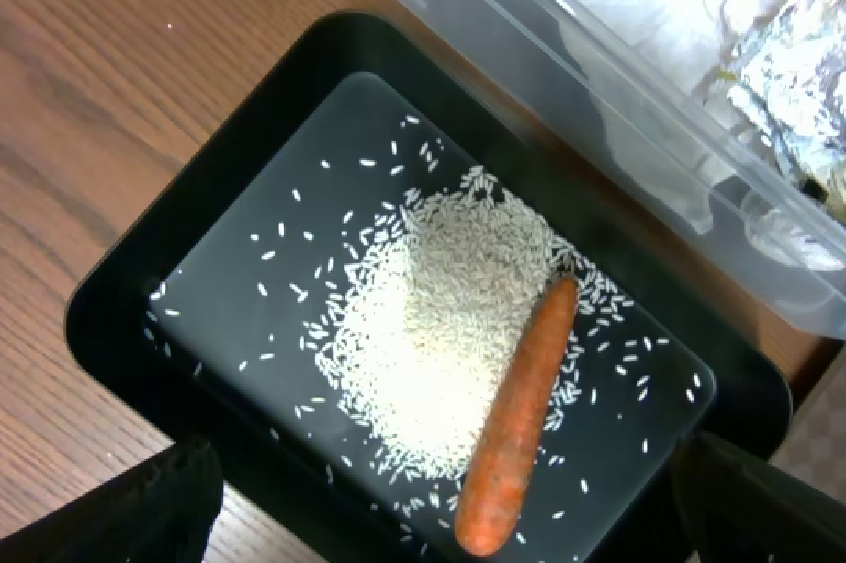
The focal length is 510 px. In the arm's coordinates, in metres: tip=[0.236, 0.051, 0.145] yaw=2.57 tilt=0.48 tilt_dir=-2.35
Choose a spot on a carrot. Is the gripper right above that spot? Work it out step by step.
Carrot: pixel (517, 421)
Spot straight below the gripper: (407, 354)
Error right in the image ≈ 0.048 m
Error up in the image ≈ -0.026 m
Image right, in the arm's axes = (cos(yaw), sin(yaw)) = (cos(2.57), sin(2.57)) = (-0.841, 0.541)
Image up, in the arm's axes = (-sin(yaw), cos(yaw)) = (-0.541, -0.841)
Move = error right * image right + error up * image up = 0.048 * (-0.841, 0.541) + (-0.026) * (-0.541, -0.841) = (-0.026, 0.048) m
Target = tip + move = (0.236, 0.051) + (-0.026, 0.048) = (0.210, 0.099) m
Length of the move = sqrt((-0.026)^2 + 0.048^2) = 0.055 m
Lined up (within 0.02 m)? 0.055 >= 0.02, so no
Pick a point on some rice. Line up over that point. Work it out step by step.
Rice: pixel (440, 337)
Spot straight below the gripper: (407, 354)
Error right in the image ≈ 0.015 m
Error up in the image ≈ 0.008 m
Image right, in the arm's axes = (cos(yaw), sin(yaw)) = (cos(2.57), sin(2.57)) = (-0.841, 0.541)
Image up, in the arm's axes = (-sin(yaw), cos(yaw)) = (-0.541, -0.841)
Move = error right * image right + error up * image up = 0.015 * (-0.841, 0.541) + 0.008 * (-0.541, -0.841) = (-0.017, 0.001) m
Target = tip + move = (0.236, 0.051) + (-0.017, 0.001) = (0.219, 0.052) m
Length of the move = sqrt((-0.017)^2 + 0.001^2) = 0.017 m
Lined up before moving (within 0.02 m)? 0.017 < 0.02, so yes
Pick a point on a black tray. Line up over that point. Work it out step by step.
Black tray: pixel (124, 297)
Spot straight below the gripper: (407, 354)
Error right in the image ≈ -0.127 m
Error up in the image ≈ 0.026 m
Image right, in the arm's axes = (cos(yaw), sin(yaw)) = (cos(2.57), sin(2.57)) = (-0.841, 0.541)
Image up, in the arm's axes = (-sin(yaw), cos(yaw)) = (-0.541, -0.841)
Move = error right * image right + error up * image up = -0.127 * (-0.841, 0.541) + 0.026 * (-0.541, -0.841) = (0.093, -0.091) m
Target = tip + move = (0.236, 0.051) + (0.093, -0.091) = (0.329, -0.040) m
Length of the move = sqrt(0.093^2 + (-0.091)^2) = 0.130 m
Lined up before moving (within 0.02 m)? 0.130 >= 0.02, so no
